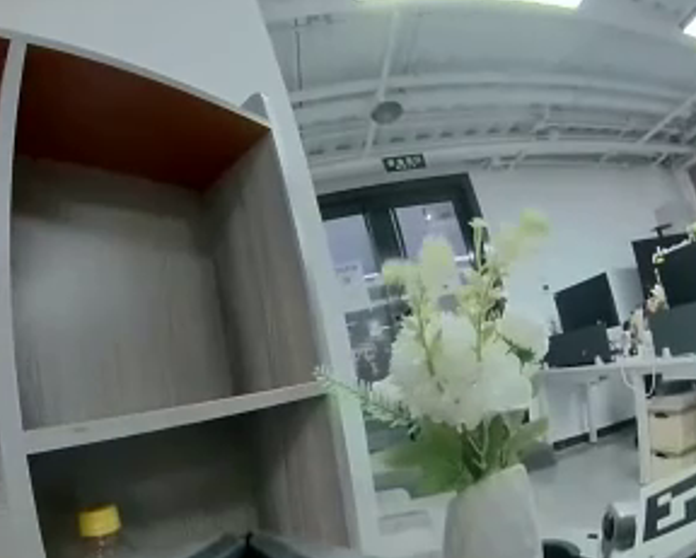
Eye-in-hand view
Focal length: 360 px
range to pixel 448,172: 356 cm
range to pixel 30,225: 25 cm
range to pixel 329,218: 333 cm
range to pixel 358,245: 328 cm
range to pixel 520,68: 253 cm
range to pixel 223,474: 32 cm
